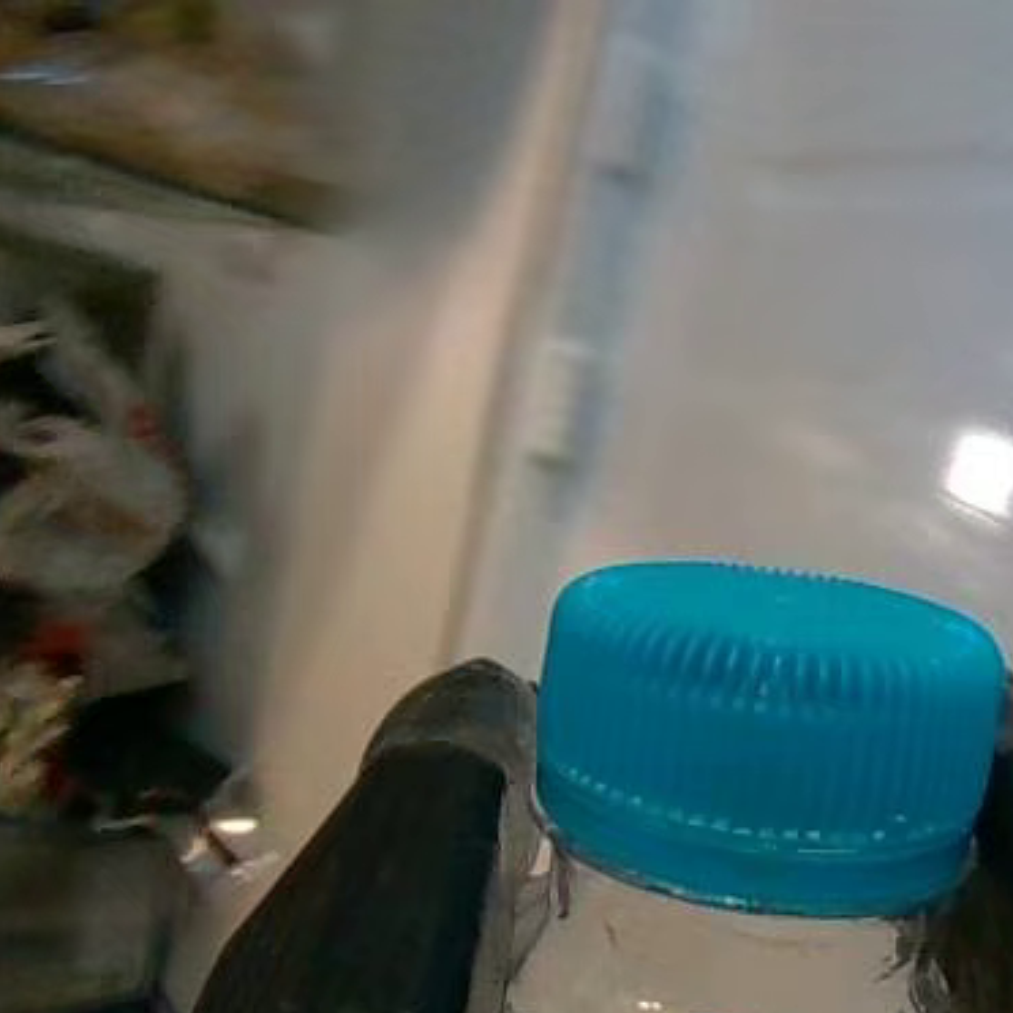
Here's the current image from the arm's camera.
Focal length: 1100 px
Prompt: Could a parallel gripper set to 0.07m close around the blue cap? True or false?
Response: true

Prompt: How far away from the viewer does the blue cap sit?
Response: about 0.064m

